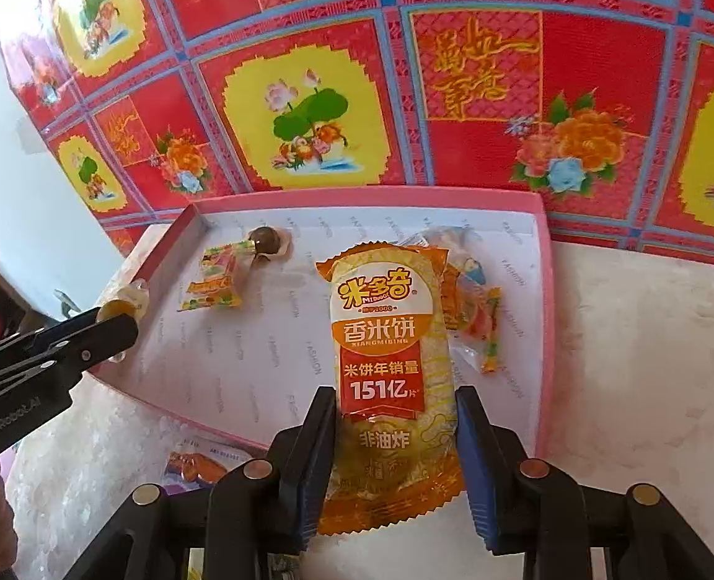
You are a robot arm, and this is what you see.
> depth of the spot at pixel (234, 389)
0.219 metres
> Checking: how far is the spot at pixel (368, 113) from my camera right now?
0.217 metres
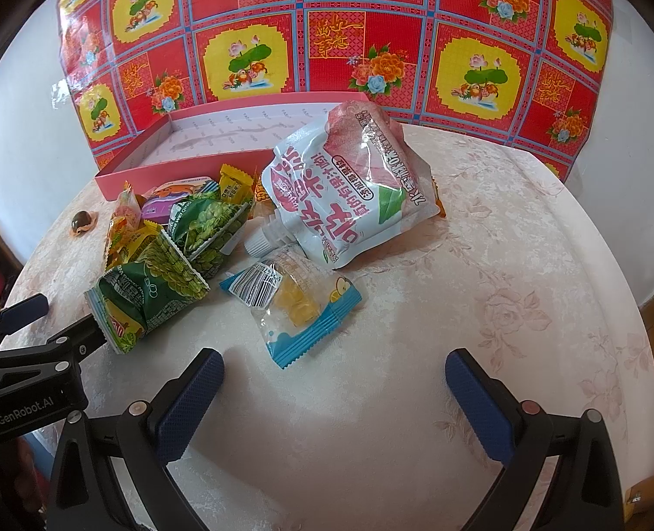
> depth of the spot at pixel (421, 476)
0.082 metres
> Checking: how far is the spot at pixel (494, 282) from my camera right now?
0.143 metres
